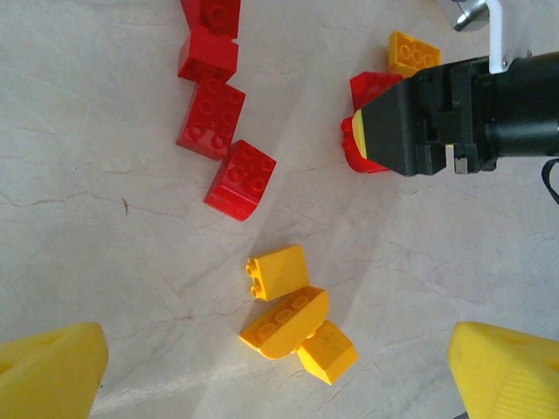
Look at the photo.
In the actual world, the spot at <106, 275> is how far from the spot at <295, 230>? 0.14m
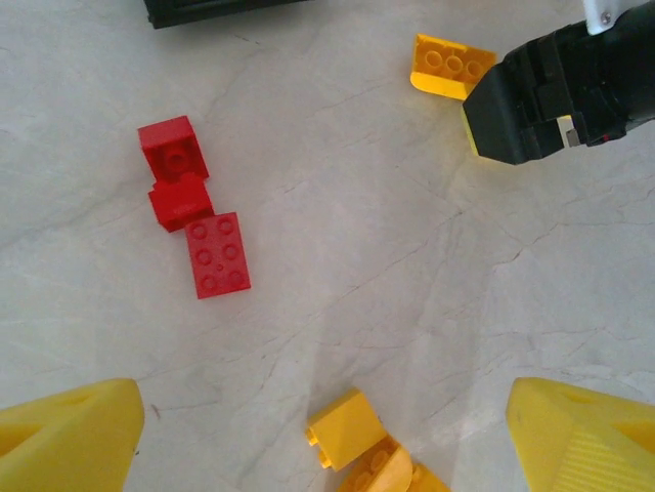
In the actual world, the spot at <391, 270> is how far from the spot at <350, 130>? 0.10m
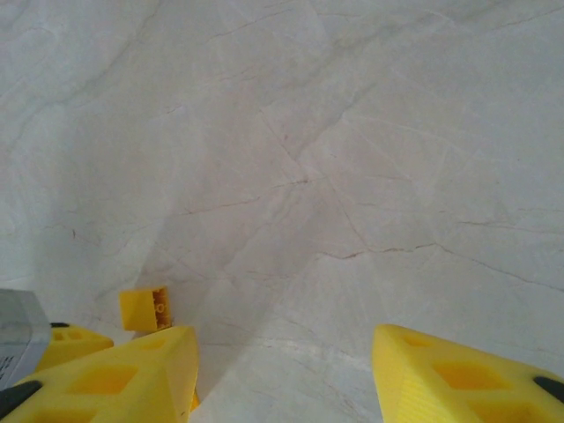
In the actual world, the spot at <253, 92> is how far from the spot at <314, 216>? 0.09m
